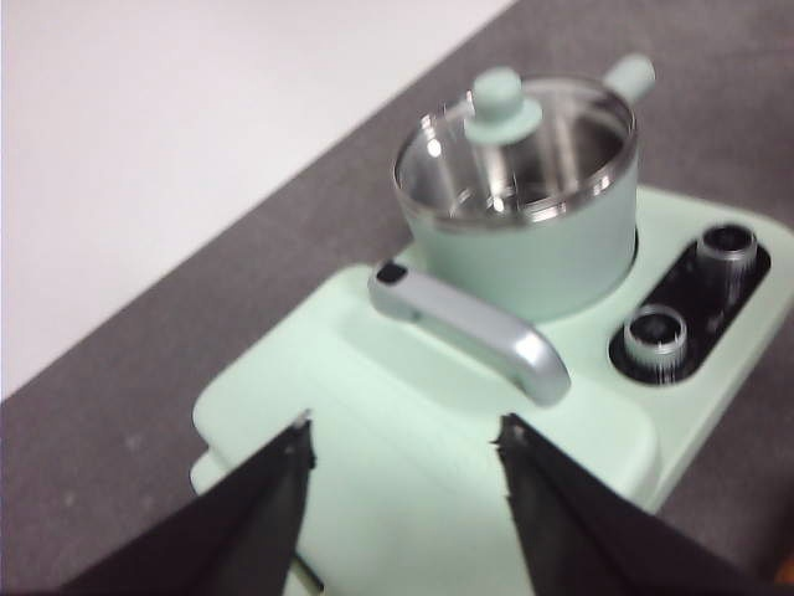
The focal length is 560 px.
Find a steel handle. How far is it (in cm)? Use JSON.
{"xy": [478, 329], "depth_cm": 29.3}
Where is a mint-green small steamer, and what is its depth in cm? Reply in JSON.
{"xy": [527, 242], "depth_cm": 32.6}
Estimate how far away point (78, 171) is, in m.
0.573
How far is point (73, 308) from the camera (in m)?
0.615
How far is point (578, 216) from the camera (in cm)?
32.1
